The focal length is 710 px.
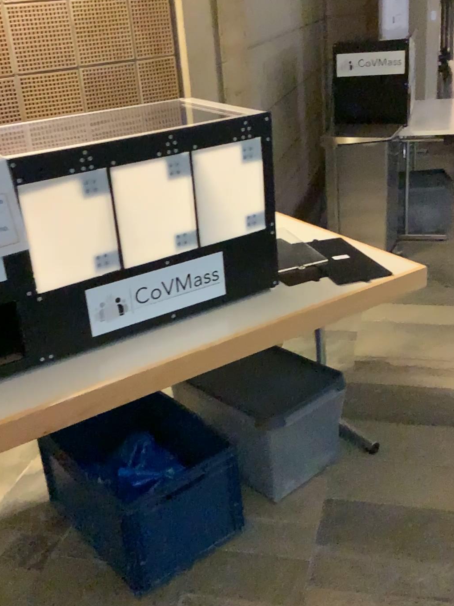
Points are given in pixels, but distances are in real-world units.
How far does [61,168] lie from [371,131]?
304 cm

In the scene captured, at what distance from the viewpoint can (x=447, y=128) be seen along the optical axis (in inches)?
178

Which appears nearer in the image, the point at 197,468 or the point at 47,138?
the point at 47,138

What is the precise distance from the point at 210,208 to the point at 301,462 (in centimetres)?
98

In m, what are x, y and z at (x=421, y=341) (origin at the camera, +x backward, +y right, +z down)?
(-3.24, 0.89, 0.18)

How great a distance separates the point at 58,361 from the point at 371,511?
1.12m

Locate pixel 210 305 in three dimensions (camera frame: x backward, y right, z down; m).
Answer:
(-2.00, -0.04, 0.01)

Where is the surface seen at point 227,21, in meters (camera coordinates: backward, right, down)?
(-3.04, 0.00, -1.22)

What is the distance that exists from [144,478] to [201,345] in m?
0.48

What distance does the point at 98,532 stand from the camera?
218cm

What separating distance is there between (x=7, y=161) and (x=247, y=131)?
24.8 inches

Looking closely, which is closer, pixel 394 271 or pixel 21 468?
pixel 394 271

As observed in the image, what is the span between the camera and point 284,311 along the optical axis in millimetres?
1961

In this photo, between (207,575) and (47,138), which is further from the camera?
(207,575)

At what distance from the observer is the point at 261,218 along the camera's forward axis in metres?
2.00

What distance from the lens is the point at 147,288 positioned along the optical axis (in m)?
1.86

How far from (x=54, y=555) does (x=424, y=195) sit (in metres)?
3.37

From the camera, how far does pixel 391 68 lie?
13.9 ft

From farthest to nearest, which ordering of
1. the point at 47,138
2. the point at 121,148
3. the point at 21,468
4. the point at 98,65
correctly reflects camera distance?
the point at 98,65 > the point at 21,468 > the point at 47,138 > the point at 121,148

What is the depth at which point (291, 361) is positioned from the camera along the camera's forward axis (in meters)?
2.54

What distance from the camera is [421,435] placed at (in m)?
2.62

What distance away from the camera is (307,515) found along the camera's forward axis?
2.28 metres

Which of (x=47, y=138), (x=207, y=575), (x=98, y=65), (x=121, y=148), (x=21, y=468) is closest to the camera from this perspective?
(x=121, y=148)
